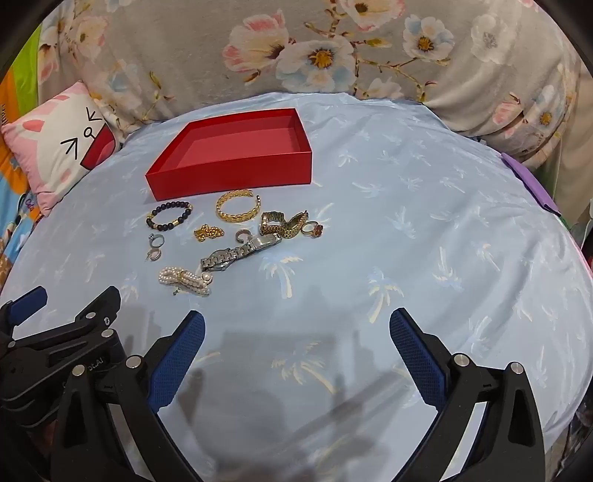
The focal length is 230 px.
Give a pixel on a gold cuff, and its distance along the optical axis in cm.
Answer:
[237, 206], 28.6 cm

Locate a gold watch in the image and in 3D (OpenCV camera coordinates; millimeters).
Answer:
(283, 224), at (-16, -27, 251)

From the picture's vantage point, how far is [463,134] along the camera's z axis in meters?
0.541

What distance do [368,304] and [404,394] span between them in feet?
0.282

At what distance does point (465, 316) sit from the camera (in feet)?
0.577

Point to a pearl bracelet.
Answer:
(185, 281)

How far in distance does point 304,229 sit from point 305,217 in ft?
0.046

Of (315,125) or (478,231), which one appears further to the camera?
(315,125)

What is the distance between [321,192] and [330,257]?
0.368 ft

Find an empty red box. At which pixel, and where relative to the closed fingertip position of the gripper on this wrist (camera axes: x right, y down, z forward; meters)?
(230, 178), offset (-0.093, -0.133, 0.164)

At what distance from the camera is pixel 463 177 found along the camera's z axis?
35.9 centimetres

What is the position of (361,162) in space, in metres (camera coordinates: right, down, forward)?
(0.107, -0.146, 0.360)

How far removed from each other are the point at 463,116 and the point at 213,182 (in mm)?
754

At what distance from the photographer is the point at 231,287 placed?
0.678 feet

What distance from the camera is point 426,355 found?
71mm

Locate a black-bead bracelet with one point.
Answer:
(169, 216)

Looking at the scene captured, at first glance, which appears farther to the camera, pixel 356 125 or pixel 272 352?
pixel 356 125

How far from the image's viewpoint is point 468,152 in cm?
44.7

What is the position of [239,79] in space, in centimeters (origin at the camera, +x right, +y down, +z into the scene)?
(-16.5, -47.9, 50.3)

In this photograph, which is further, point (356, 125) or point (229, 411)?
point (356, 125)

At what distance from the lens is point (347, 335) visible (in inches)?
6.88

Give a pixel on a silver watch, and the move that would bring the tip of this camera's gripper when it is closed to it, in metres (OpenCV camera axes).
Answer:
[241,254], offset (-0.058, -0.031, 0.097)

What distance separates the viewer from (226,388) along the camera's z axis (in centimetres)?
14.5
